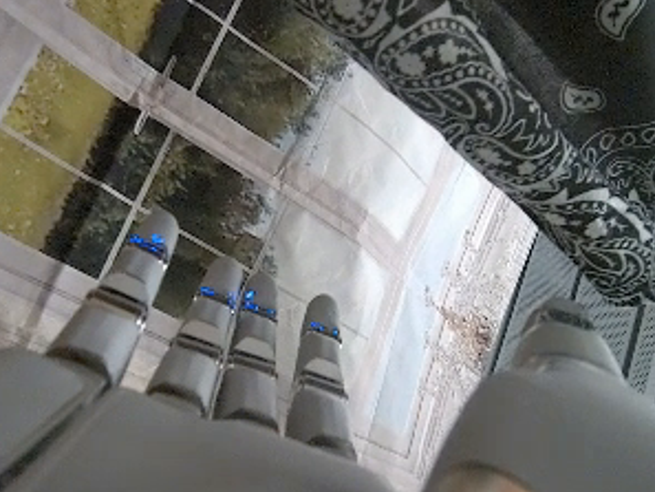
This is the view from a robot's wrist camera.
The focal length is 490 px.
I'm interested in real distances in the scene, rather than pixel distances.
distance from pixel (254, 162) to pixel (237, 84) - 3 inches
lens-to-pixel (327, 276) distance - 21 inches
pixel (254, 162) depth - 20 inches
